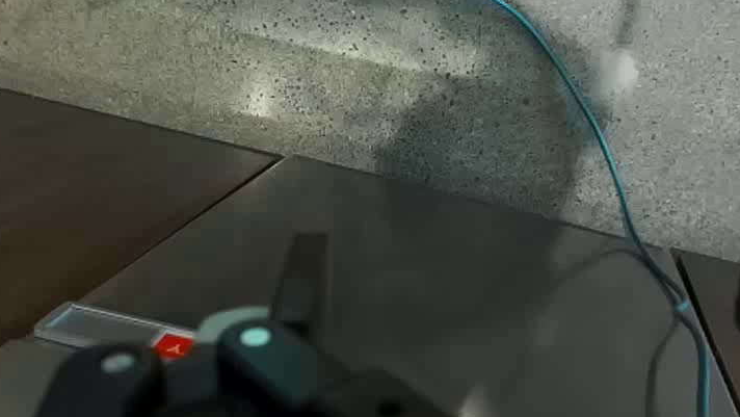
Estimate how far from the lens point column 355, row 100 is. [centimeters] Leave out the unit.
120.9

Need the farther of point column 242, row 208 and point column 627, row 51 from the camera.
point column 627, row 51

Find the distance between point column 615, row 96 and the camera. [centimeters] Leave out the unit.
111.1

